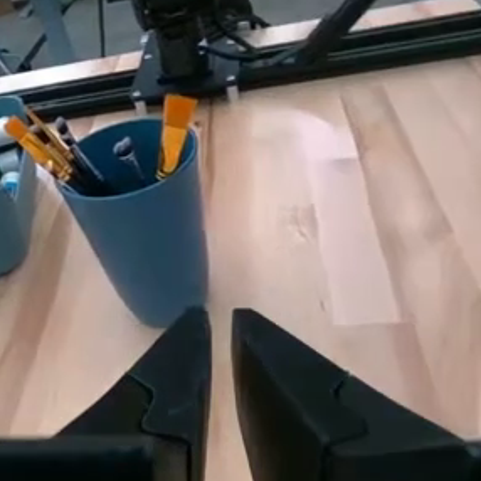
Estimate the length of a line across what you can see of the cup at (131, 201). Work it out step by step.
True size: about 13.2 cm
Opposite edges: (125, 121), (140, 320)
Size in pixels = sqrt((140 - 125)^2 + (320 - 121)^2) = 200 px
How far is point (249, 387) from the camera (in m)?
0.088
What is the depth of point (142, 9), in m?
0.566
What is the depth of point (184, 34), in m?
0.593
